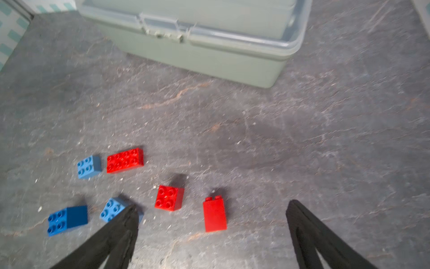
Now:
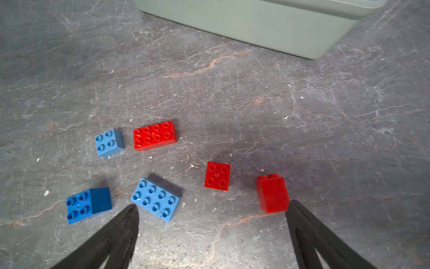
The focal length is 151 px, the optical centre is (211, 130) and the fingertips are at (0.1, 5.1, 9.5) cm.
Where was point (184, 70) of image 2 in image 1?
[155, 101]
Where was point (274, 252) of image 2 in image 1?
[217, 268]
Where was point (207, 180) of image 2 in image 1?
[156, 202]
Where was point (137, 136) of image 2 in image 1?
[109, 162]
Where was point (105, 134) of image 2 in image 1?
[85, 160]
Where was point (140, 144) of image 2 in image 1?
[111, 168]
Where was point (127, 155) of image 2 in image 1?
[103, 177]
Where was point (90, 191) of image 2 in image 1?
[66, 209]
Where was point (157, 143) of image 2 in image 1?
[125, 167]
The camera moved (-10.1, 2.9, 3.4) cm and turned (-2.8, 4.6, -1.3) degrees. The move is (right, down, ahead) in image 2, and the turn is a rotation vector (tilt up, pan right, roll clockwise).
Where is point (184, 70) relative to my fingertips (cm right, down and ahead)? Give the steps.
Match in image 1: (155, 101)
Lens distortion: small
Corrected for the turn = (155, 101) rotated by (2.8, -4.6, 1.3) degrees = (141, 91)
Disparity in x = 141 - 184 = -43 px
Pixels from centre = 141 - 211 = -70 px
Depth = (focal length * move right - pixels from centre * move ahead) / disparity = (151 * (-10.1) - (-70) * 3.4) / (-43) = (-1525.1 - (-238)) / (-43) = -1287.1 / (-43) = 29.9 cm
Right of the camera ~ -5.3 cm
Down from the camera ~ -11.1 cm
From the fingertips = (right, down, depth) - fingertips = (-5.3, -11.1, 29.9) - (0.1, 5.1, 9.5) = (-5.4, -16.2, 20.4) cm
Would the fingertips close on that exact spot? no
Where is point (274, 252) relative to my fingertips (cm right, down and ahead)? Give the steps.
Match in image 1: (217, 268)
Lens distortion: small
Corrected for the turn = (217, 268) rotated by (2.8, -4.6, 1.3) degrees = (202, 255)
Disparity in x = 202 - 274 = -72 px
Pixels from centre = 202 - 211 = -9 px
Depth = (focal length * move right - pixels from centre * move ahead) / disparity = (151 * (-10.1) - (-9) * 3.4) / (-72) = (-1525.1 - (-30.6)) / (-72) = -1494.5 / (-72) = 20.8 cm
Right of the camera ~ 8.7 cm
Down from the camera ~ 15.8 cm
From the fingertips = (right, down, depth) - fingertips = (8.7, 15.8, 20.8) - (0.1, 5.1, 9.5) = (8.6, 10.7, 11.3) cm
Would the fingertips close on that exact spot? no
